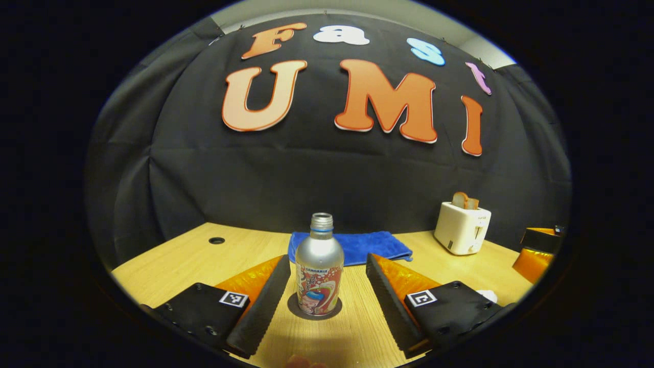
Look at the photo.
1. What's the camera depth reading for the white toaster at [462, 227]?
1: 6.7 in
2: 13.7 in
2: 13.7 in
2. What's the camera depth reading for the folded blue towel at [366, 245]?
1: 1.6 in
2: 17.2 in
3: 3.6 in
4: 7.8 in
2: 17.2 in
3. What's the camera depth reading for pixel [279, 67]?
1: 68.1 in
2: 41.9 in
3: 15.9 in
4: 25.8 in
3: 15.9 in
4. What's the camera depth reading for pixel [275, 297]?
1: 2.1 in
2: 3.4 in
2: 3.4 in
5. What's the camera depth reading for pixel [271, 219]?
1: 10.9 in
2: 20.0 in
2: 20.0 in
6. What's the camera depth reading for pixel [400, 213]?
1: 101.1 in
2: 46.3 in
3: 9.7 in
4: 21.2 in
4: 21.2 in
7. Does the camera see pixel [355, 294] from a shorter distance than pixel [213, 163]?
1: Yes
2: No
1: Yes
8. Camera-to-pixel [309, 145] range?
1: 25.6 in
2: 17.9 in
2: 17.9 in
